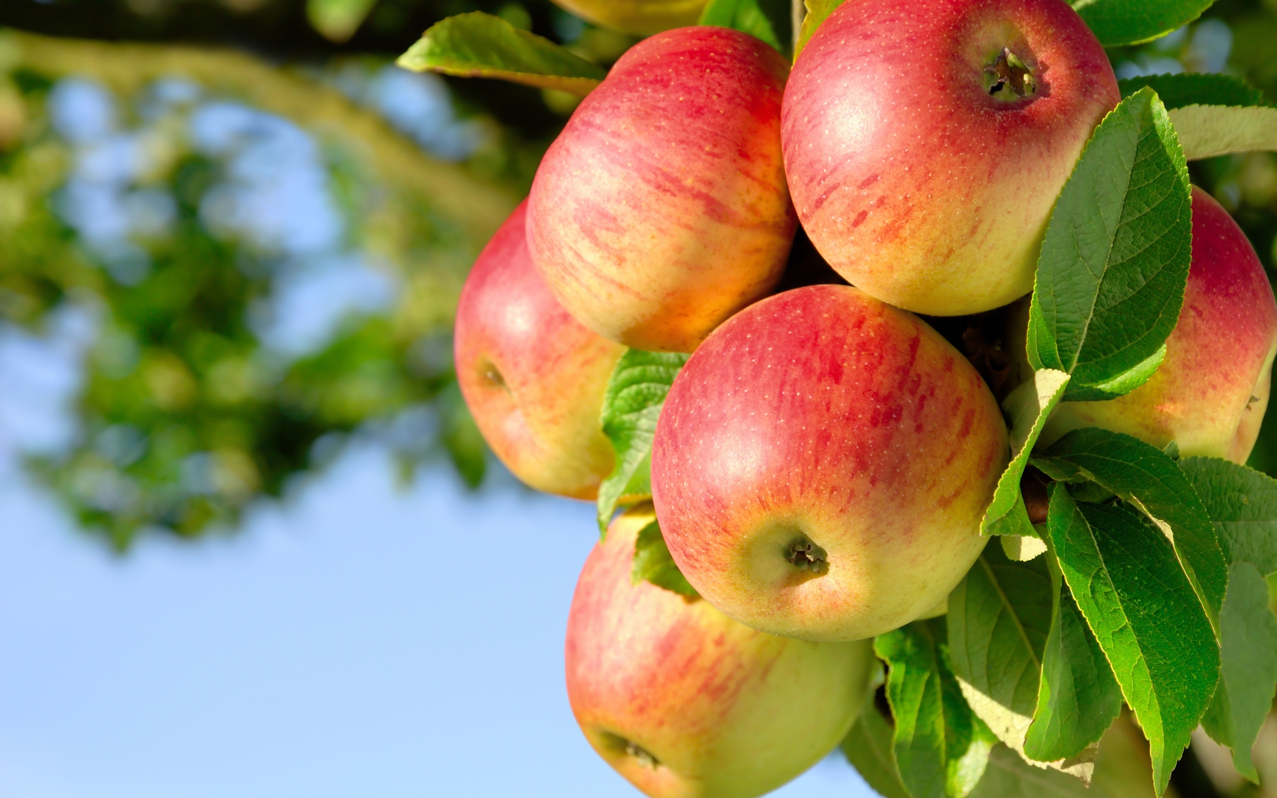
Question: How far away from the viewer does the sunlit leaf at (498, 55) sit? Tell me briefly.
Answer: Close to 0.407 meters.

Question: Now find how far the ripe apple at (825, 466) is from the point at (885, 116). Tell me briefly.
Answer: It's about 0.070 meters.

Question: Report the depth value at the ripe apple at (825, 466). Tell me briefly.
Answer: Maybe 0.338 meters.

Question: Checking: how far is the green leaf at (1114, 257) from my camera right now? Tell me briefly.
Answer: The camera is 0.345 meters from the green leaf at (1114, 257).

